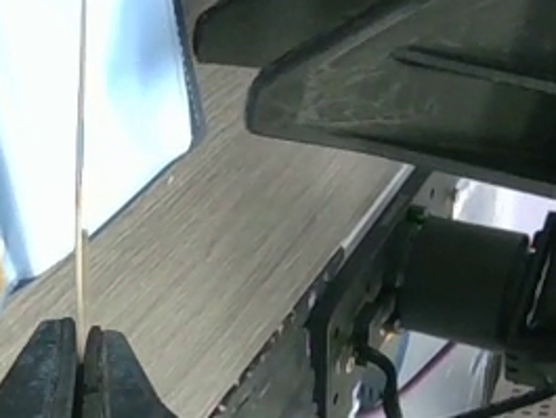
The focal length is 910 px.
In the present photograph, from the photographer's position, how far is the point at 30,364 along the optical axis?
117mm

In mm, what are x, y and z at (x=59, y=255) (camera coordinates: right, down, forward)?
(-52, 11, 212)

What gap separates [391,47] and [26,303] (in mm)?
107

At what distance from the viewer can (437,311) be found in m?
0.48

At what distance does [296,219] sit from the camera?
38.5cm

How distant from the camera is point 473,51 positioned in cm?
21.6

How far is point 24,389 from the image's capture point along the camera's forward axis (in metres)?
0.11

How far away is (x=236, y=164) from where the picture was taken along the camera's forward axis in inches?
12.62

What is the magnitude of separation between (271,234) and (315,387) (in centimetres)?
10.7

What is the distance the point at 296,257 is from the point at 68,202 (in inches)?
7.58

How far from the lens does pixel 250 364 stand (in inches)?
14.73

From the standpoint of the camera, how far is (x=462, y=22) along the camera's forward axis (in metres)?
0.21

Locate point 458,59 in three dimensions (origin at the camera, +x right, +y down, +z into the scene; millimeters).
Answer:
(39, -33, 216)

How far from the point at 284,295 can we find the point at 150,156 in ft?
0.56

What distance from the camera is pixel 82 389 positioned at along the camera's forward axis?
0.11 meters

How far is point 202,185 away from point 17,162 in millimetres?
112

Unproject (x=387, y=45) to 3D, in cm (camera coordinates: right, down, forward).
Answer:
(2.3, -3.6, 21.1)
